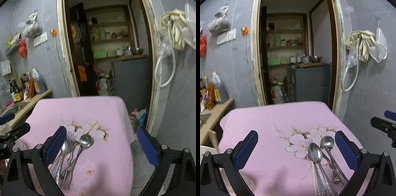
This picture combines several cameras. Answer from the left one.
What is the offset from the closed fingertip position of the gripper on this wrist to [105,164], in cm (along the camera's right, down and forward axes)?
(1.1, 11.7, 5.4)

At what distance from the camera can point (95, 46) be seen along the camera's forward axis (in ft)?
5.877

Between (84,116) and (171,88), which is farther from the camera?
(171,88)

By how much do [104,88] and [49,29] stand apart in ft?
4.337

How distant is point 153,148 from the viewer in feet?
0.201

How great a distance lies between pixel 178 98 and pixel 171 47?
36.1 centimetres

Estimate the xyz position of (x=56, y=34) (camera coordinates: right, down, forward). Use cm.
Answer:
(-34.5, -52.7, 57.5)

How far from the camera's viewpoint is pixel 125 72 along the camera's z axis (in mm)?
1004

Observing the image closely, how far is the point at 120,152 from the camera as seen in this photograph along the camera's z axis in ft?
0.688

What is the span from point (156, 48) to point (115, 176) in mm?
768

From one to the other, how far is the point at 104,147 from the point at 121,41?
79.64 inches

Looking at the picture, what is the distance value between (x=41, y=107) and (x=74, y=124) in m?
0.260

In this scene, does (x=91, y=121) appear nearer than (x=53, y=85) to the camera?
Yes

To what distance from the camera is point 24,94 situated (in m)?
0.715

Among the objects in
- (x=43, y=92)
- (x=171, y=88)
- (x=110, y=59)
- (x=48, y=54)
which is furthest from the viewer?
(x=110, y=59)

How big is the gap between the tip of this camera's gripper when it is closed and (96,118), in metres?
0.232

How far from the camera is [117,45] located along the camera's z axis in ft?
5.664

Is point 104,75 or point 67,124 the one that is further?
point 104,75

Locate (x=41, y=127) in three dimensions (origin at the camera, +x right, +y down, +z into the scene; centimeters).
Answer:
(-25.7, 13.0, 34.2)

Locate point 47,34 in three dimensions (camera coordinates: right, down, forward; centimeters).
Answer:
(-44.3, -55.4, 57.1)

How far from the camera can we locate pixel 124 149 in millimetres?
217

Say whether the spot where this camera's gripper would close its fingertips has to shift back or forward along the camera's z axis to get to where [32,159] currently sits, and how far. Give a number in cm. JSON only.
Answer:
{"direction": "back", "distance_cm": 8.1}

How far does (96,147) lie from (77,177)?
0.102m

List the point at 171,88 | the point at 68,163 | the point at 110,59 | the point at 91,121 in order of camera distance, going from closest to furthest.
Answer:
the point at 68,163 < the point at 91,121 < the point at 171,88 < the point at 110,59

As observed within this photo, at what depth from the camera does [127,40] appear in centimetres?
163.1

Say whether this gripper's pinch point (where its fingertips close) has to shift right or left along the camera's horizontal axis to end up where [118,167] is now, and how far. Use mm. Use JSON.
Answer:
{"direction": "right", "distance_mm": 42}

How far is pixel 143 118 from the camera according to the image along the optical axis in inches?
38.13
